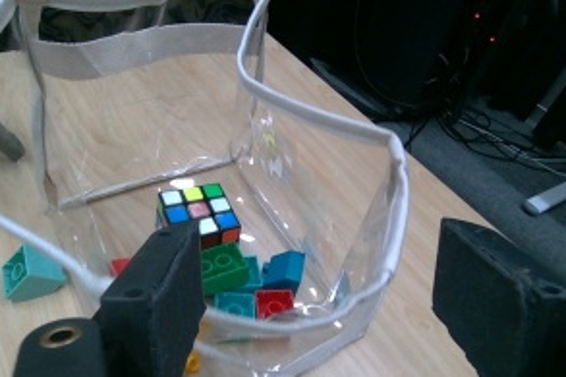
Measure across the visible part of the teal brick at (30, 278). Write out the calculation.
Real span ≈ 4.3 cm
Endpoints: (10, 258), (47, 295)
Span in the image = √((47 - 10)² + (295 - 258)²) = 52 px
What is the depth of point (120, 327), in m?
0.068
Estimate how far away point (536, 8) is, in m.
1.423
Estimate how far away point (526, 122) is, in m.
2.025
